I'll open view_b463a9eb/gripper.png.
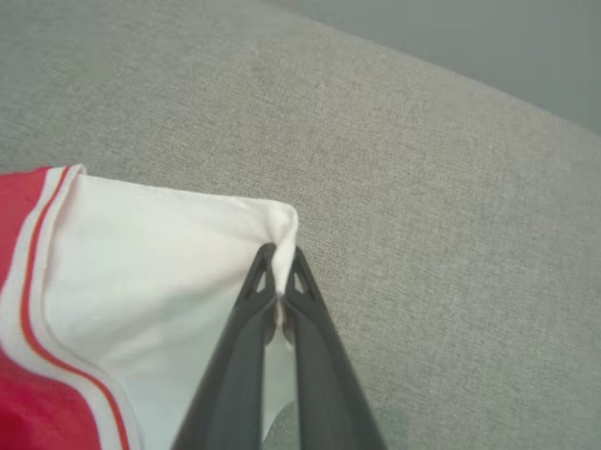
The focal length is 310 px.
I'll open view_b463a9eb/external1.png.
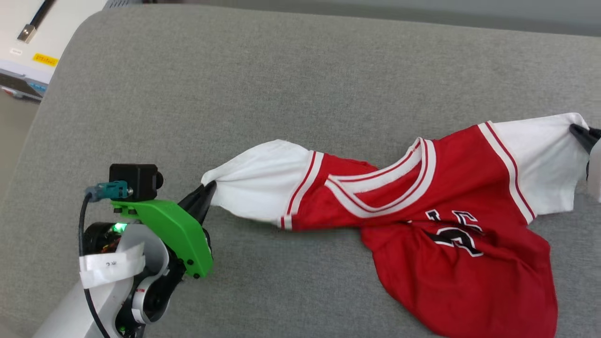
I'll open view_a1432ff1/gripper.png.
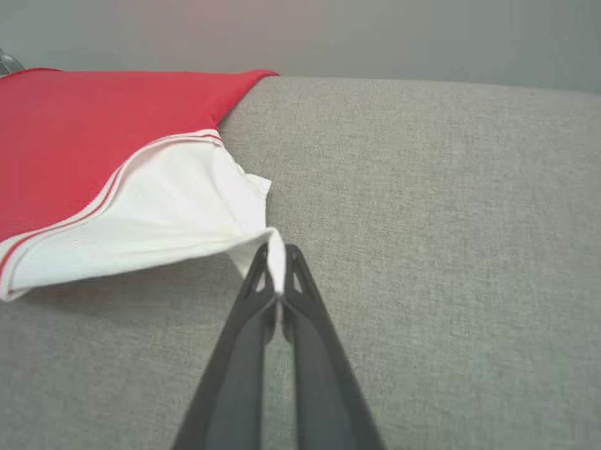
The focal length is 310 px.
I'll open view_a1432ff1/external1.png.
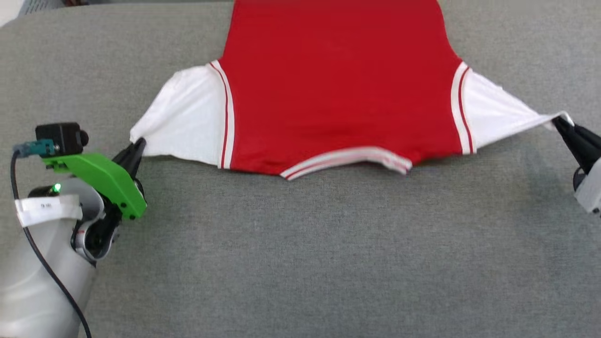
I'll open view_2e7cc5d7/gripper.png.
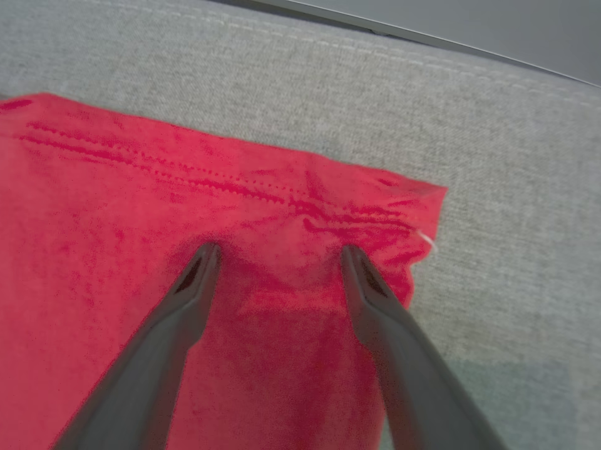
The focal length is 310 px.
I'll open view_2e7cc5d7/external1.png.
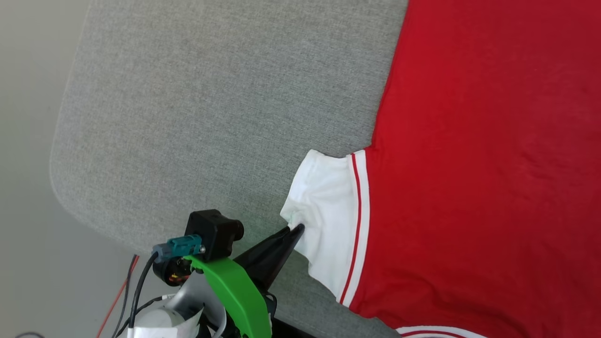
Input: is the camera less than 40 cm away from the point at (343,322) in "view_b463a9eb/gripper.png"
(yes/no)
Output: yes
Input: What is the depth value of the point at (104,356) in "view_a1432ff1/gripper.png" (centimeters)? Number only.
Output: 15.3
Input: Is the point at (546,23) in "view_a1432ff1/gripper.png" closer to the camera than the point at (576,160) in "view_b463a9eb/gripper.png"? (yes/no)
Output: no
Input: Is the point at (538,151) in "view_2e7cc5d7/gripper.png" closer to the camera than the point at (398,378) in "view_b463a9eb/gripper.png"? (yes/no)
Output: yes
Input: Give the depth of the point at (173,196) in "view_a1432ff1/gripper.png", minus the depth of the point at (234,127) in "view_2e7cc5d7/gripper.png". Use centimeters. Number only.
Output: 4.1
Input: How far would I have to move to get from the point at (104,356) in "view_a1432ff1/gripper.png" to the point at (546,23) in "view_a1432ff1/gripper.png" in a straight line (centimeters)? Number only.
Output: 54.7
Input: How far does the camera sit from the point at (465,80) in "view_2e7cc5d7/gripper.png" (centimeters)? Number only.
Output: 12.8
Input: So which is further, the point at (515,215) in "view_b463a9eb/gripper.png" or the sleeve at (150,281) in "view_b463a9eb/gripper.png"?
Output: point at (515,215) in "view_b463a9eb/gripper.png"
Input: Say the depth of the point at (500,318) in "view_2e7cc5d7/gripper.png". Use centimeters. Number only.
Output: 11.4
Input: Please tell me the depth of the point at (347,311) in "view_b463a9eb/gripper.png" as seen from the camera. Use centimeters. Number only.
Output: 16.9
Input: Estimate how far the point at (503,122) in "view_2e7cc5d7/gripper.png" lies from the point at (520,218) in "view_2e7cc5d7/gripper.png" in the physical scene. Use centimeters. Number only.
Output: 3.8
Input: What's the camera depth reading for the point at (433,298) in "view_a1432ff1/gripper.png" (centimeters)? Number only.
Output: 16.7
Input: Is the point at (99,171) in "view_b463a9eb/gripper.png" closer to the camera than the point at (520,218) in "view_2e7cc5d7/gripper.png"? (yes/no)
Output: no
